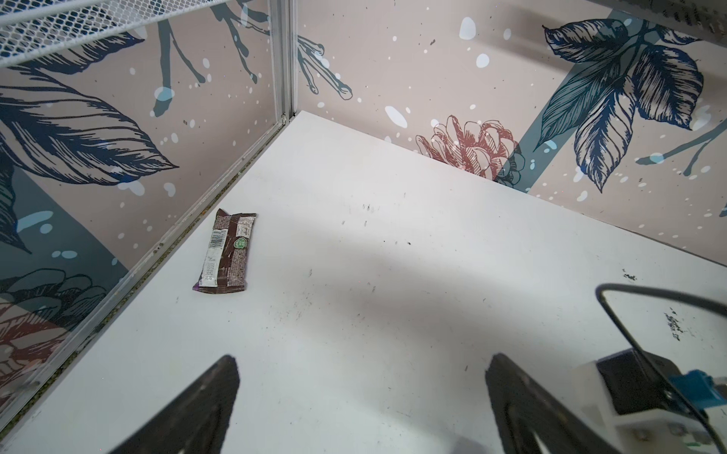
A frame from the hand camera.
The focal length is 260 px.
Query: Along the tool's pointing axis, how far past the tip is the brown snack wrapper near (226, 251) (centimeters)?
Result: 23.9 centimeters from the fingertips.
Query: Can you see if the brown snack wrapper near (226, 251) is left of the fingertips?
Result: yes
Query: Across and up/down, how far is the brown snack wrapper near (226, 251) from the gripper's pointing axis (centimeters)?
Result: Go 18.9 centimeters to the left and 10.9 centimeters down.
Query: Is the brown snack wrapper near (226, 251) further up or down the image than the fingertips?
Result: In the image, the brown snack wrapper near (226, 251) appears further up.
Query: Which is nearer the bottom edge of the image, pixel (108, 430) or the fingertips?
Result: Pixel (108, 430) is closer to the bottom edge than the fingertips.
